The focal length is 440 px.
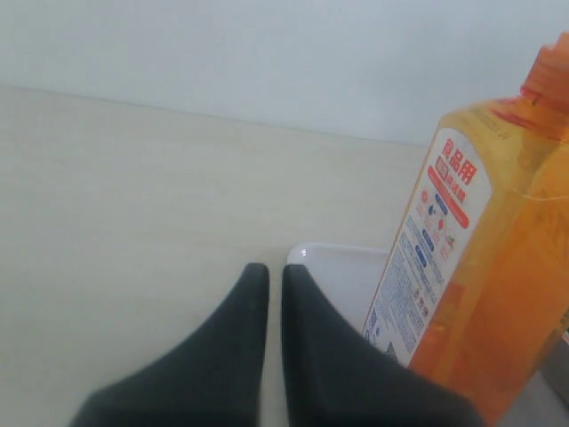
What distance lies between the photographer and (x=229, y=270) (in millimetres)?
394

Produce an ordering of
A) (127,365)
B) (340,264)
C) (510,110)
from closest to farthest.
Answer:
(510,110) → (127,365) → (340,264)

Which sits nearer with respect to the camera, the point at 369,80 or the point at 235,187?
the point at 235,187

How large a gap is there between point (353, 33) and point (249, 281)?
1.892 feet

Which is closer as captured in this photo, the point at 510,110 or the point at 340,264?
the point at 510,110

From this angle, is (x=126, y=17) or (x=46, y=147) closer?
(x=46, y=147)

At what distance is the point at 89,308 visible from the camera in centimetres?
33.9

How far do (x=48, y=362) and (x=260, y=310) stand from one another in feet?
0.89

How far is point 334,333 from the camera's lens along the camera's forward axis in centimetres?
8.0

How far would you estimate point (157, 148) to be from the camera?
583 millimetres

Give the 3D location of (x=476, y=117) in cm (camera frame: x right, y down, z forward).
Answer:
(8.9, -3.5, 20.2)

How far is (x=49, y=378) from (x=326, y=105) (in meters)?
0.52

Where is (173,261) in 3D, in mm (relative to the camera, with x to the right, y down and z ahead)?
(-99, 61, 396)

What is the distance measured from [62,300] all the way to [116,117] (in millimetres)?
370

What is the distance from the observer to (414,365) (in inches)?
9.06

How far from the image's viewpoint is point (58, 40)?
2.141 feet

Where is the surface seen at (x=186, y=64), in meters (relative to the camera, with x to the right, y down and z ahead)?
(-0.145, -0.193, 0.658)

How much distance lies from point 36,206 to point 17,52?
0.36 metres

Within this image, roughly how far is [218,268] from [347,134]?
0.38 meters

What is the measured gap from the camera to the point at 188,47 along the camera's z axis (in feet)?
2.11

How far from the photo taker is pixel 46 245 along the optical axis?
39.4 cm

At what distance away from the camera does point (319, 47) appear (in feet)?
2.06

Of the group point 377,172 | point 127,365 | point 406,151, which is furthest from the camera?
point 406,151
